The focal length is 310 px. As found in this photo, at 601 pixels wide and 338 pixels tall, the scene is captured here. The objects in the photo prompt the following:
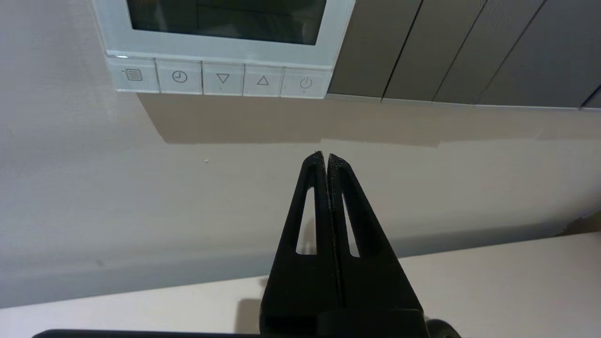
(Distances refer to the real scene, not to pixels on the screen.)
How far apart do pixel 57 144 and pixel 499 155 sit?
29.8cm

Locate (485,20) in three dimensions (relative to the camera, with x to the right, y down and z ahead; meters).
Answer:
(0.081, -0.067, 0.133)

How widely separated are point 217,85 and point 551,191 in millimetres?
363

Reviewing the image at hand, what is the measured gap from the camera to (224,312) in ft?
0.748

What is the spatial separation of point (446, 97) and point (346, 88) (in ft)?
0.193

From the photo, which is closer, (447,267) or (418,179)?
(418,179)

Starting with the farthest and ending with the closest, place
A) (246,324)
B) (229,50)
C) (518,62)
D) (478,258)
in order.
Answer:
(478,258) > (246,324) > (518,62) > (229,50)

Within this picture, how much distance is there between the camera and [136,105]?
14.2 cm

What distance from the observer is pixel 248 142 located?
0.175 meters

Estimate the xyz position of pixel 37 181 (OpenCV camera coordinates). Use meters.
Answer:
(-0.142, 0.004, 0.163)

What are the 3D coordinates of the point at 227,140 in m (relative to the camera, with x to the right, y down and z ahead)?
(-0.041, -0.019, 0.171)

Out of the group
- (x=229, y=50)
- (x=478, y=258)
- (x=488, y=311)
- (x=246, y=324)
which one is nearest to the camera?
(x=229, y=50)

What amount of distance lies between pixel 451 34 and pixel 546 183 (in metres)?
0.259

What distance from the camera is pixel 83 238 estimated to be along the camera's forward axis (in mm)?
207

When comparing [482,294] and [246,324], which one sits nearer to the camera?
[246,324]

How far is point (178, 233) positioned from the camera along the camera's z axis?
0.748 feet

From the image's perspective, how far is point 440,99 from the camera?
0.161 metres

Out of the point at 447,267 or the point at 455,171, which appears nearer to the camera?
the point at 455,171

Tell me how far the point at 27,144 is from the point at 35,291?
169 mm

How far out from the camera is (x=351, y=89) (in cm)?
14.4

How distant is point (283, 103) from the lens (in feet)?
0.525

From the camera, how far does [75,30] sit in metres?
0.113

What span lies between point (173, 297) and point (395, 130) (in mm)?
202
